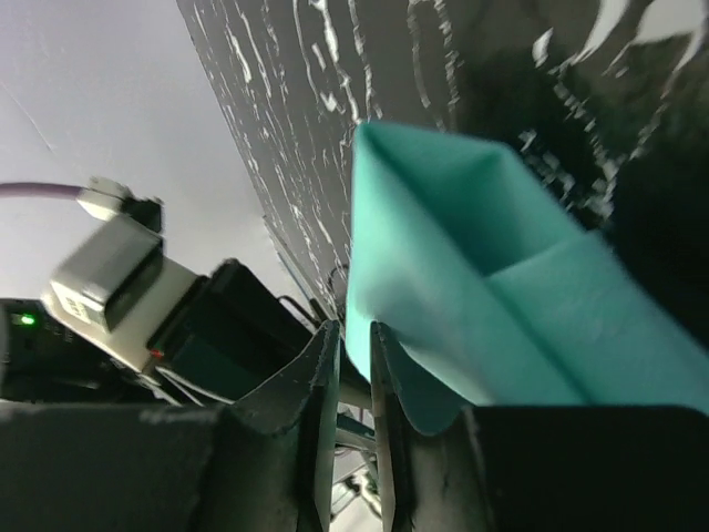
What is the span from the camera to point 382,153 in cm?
10.2

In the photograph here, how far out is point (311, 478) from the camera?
6.5 cm

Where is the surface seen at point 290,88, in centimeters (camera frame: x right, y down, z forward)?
(-3.8, -10.2, 24.0)

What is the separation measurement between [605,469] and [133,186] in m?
0.681

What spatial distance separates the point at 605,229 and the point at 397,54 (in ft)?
0.257

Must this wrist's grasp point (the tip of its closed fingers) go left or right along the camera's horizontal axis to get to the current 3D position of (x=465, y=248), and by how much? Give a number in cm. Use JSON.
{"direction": "right", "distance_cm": 2.7}

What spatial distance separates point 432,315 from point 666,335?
4.5 cm

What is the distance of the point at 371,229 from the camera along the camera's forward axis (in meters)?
0.109

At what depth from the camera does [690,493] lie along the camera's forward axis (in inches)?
1.18

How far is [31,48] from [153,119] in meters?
0.138

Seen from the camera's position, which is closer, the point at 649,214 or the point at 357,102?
the point at 649,214

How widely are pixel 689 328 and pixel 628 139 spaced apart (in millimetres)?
37

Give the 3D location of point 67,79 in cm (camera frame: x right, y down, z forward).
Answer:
(-34.0, -22.3, 49.9)

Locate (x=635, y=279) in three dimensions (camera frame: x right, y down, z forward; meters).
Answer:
(0.056, 0.002, 0.086)

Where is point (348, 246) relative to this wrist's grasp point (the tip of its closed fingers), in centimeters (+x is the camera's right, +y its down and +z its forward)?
(-0.5, -3.6, 14.7)

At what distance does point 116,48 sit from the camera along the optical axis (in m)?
0.502

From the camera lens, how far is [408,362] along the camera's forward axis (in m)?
0.101

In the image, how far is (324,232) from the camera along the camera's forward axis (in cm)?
34.4

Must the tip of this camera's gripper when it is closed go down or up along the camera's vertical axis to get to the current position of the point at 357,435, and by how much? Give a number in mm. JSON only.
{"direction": "down", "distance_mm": 68}

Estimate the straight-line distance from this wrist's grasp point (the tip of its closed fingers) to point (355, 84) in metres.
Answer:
0.091

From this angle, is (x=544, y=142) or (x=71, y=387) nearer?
(x=544, y=142)

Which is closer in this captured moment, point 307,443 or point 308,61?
point 307,443

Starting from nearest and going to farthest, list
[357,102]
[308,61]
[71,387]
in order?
[357,102], [308,61], [71,387]

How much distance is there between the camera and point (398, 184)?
9.9 centimetres

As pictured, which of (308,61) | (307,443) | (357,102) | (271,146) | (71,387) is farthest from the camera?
(271,146)

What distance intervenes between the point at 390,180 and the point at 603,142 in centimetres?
4.3

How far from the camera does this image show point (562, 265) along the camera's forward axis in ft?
0.274
